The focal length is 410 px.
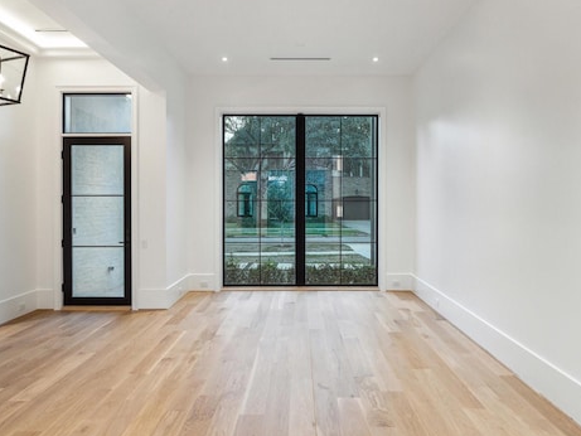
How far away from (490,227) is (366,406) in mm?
1876

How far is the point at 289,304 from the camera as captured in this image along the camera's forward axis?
209 inches

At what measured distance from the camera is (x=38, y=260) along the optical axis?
521 centimetres

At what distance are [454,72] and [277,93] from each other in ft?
8.56

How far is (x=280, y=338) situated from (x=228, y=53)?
11.5ft

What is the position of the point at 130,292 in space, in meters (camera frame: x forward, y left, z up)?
(5.29, 2.05, -0.96)

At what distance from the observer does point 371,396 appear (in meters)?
2.79

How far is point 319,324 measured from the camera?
4.44 metres

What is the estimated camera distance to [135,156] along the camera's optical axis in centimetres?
515

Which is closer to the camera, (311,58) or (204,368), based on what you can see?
(204,368)

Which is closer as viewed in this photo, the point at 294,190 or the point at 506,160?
the point at 506,160

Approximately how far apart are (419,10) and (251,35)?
183 centimetres

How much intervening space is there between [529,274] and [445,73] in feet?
8.54

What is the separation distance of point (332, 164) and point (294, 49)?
186 centimetres

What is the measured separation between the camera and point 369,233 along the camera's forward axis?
6198 mm

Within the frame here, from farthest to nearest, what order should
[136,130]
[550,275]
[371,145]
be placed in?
[371,145] → [136,130] → [550,275]

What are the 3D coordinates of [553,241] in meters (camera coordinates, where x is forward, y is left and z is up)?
(2.64, -1.73, -0.15)

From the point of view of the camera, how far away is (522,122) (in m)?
2.97

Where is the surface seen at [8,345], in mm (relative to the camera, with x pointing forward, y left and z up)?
(3910, 2649, -1197)

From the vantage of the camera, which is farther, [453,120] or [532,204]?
[453,120]

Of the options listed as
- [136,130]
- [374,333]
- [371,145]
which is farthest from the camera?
[371,145]

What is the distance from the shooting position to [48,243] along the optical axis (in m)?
5.19

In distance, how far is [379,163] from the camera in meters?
6.03
